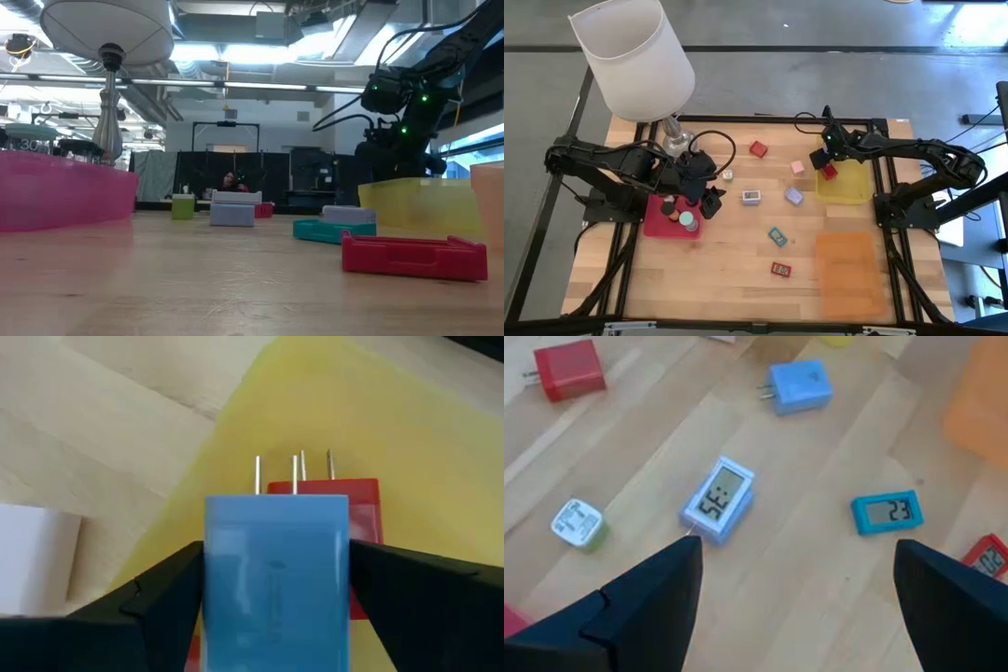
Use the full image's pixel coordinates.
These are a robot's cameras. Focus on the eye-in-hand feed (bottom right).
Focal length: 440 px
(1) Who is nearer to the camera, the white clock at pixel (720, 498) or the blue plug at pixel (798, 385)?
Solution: the white clock
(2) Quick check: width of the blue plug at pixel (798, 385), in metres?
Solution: 0.061 metres
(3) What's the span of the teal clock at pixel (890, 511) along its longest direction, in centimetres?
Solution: 6.6 centimetres
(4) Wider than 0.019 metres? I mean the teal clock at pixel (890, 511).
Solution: yep
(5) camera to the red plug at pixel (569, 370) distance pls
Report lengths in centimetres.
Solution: 40.8 centimetres
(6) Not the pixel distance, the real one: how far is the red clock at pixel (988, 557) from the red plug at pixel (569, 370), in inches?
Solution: 17.2 inches
